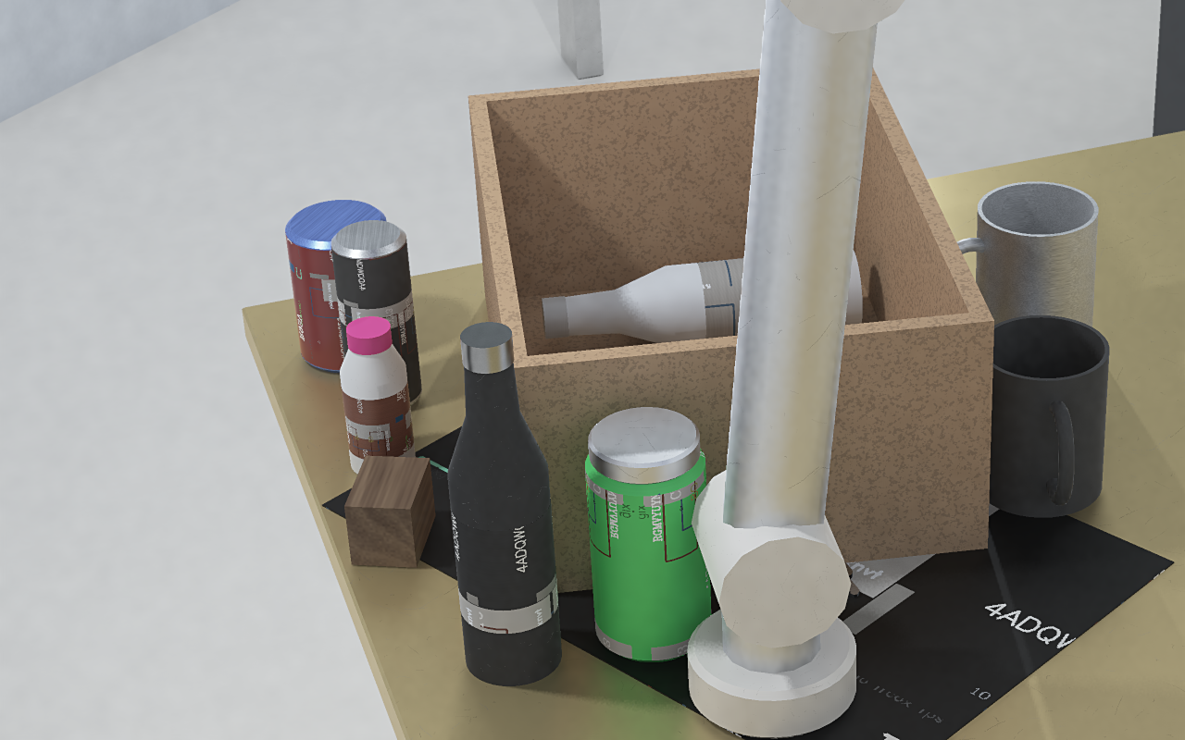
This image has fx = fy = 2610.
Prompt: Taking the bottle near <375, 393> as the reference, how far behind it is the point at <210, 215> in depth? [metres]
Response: 2.34 m

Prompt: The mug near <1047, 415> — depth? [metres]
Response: 1.68 m

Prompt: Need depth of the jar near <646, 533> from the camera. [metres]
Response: 1.55 m

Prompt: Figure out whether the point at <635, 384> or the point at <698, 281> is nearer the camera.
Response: the point at <635, 384>

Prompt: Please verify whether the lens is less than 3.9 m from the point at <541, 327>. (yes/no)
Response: yes

